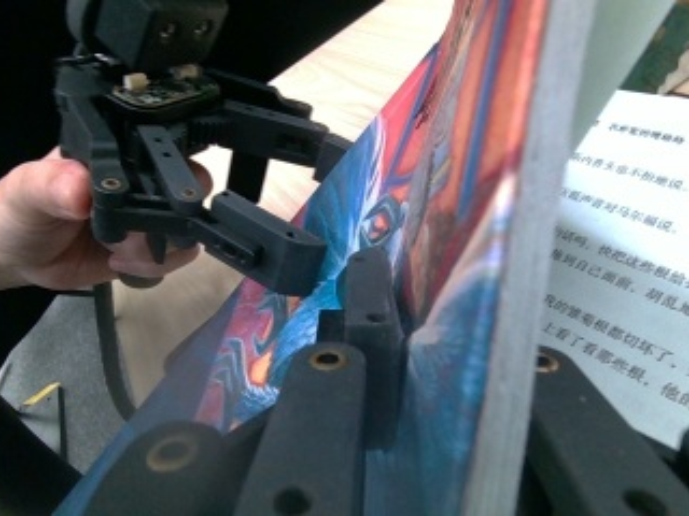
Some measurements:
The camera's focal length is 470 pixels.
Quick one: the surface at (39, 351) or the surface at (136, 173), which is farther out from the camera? the surface at (39, 351)
